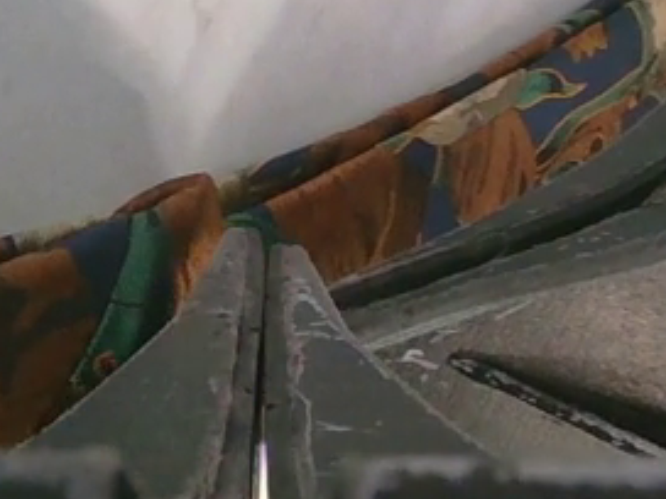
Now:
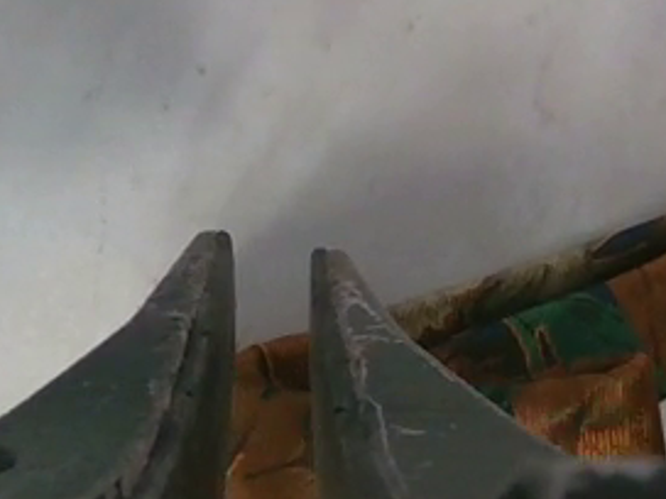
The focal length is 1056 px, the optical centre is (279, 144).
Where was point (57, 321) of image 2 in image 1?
out of view
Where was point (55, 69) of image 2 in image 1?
out of view
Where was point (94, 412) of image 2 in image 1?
on the gripper
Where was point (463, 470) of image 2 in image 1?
on the gripper
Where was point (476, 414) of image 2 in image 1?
on the gripper
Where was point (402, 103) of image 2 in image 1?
out of view
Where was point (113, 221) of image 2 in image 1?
out of view
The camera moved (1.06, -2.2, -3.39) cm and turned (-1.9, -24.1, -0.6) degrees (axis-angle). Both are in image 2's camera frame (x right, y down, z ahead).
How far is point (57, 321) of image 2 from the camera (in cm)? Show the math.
Same point in image 1: out of view, so can't triangulate
Depth ≈ 16.7 cm
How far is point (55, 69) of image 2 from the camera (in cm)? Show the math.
Same point in image 1: out of view, so can't triangulate
Depth ≈ 15.8 cm
